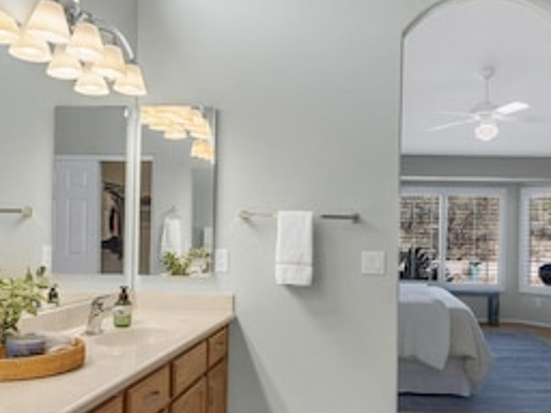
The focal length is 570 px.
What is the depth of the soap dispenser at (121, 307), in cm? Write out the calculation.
Endpoints: (122, 286), (122, 328)
True size: about 18.2 cm
Size in pixels = 328 - 286 = 42 px
Distance = focal length * true size / size in pixels = 570 * 18.2 / 42 = 247.0 cm
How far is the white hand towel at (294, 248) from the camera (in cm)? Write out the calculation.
Endpoints: (294, 210), (294, 286)
True size: about 36.5 cm
Size in pixels = 286 - 210 = 76 px
Distance = focal length * true size / size in pixels = 570 * 36.5 / 76 = 273.8 cm
